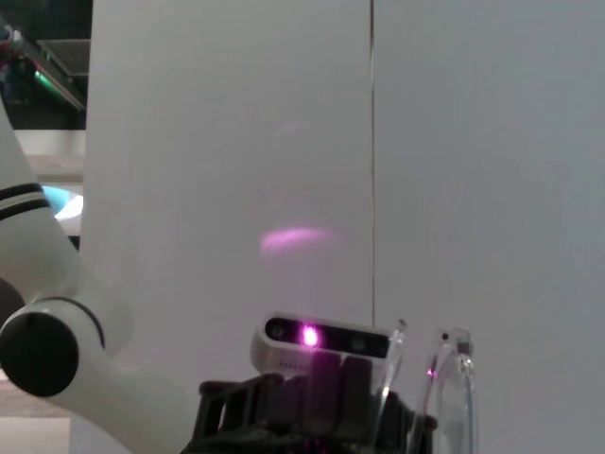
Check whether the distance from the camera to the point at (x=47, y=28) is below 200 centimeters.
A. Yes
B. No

B

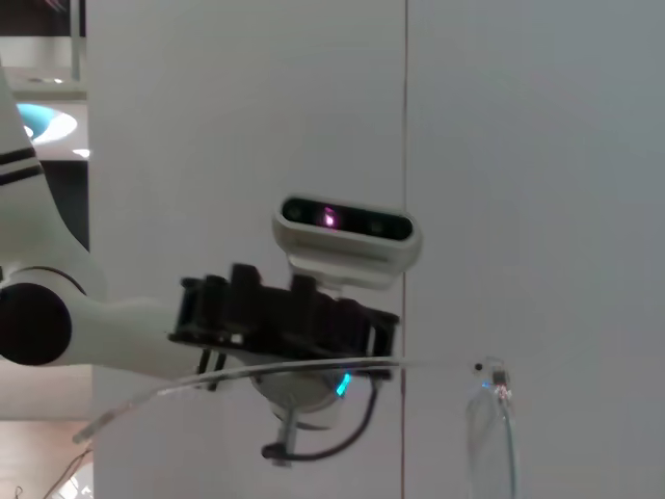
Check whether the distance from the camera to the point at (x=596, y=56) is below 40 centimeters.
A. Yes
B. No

B

